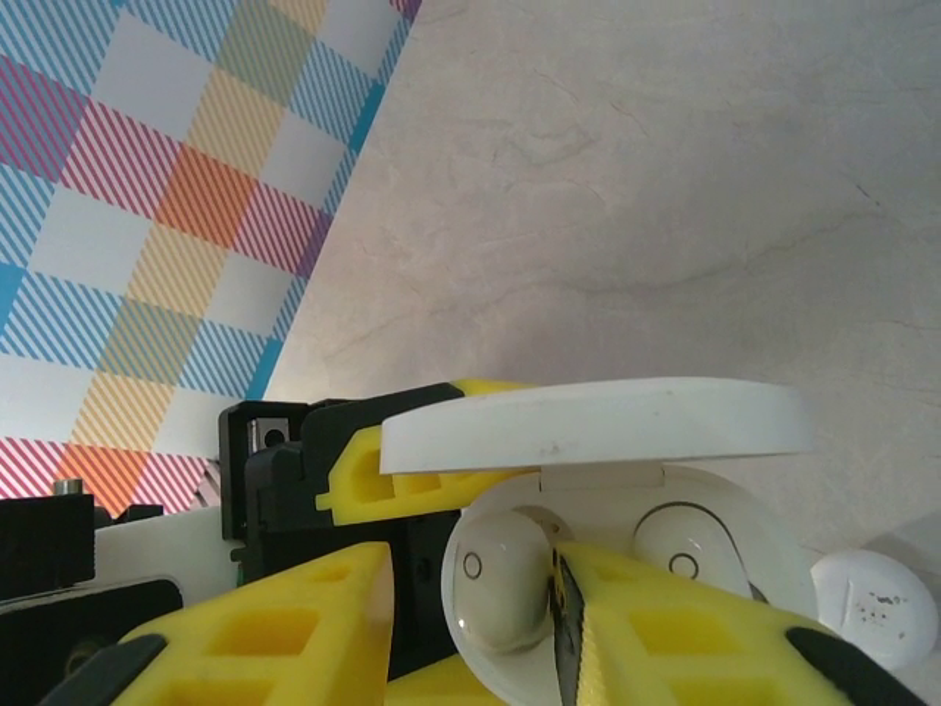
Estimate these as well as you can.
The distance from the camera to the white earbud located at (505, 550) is 93mm.
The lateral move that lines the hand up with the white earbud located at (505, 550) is 5mm to the right.
